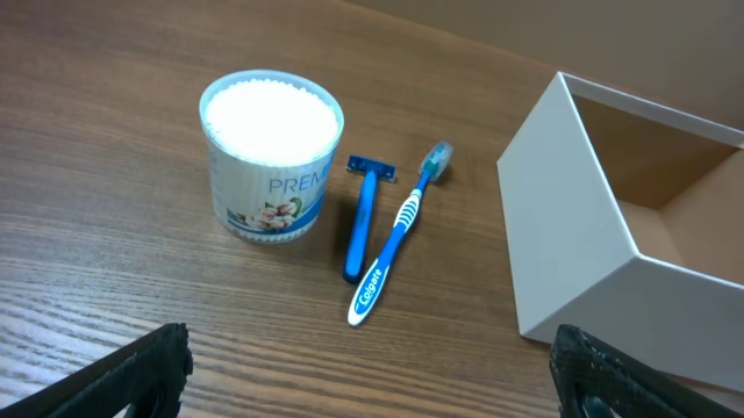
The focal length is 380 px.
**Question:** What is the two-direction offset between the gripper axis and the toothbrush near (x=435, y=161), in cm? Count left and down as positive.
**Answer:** (-5.2, 3.2)

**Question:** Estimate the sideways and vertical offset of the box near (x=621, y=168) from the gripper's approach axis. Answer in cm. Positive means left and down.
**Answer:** (-23.5, 4.9)

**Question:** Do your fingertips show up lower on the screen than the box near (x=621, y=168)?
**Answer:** yes

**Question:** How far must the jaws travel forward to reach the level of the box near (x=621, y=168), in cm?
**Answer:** 26.6

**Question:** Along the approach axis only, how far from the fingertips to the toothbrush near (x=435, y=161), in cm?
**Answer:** 23.3

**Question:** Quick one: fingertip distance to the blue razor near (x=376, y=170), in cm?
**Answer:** 22.8

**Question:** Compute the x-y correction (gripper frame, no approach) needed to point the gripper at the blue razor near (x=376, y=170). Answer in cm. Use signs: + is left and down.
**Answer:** (-0.2, 3.6)

